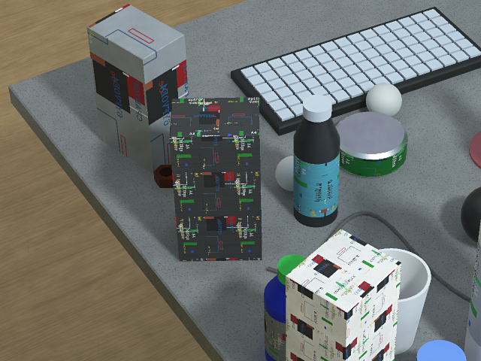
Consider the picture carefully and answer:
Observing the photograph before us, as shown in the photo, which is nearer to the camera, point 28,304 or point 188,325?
point 188,325

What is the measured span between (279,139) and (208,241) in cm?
22.0

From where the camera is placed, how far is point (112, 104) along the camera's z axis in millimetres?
1508

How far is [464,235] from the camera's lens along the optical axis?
4.701ft

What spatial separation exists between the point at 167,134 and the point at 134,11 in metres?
0.144

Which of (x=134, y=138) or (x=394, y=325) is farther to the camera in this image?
(x=134, y=138)

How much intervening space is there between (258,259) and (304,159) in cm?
11.8

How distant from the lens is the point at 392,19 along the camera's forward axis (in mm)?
1719

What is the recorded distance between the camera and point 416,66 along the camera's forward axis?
5.368ft

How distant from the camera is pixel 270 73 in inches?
64.31

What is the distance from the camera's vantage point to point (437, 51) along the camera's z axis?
5.442ft

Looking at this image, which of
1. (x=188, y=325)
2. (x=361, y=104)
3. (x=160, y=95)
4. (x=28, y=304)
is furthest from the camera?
(x=28, y=304)

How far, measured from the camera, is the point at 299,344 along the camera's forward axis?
1.166m

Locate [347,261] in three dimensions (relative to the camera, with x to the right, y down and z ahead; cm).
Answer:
(9.2, 6.9, 113.4)

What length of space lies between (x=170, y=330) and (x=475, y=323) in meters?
1.102

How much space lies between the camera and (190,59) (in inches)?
66.45

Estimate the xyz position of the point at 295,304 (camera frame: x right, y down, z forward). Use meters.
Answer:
(0.048, 0.106, 1.136)

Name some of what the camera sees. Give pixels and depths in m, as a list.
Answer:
- keyboard (359, 67): 1.639 m
- ball (384, 99): 1.558 m
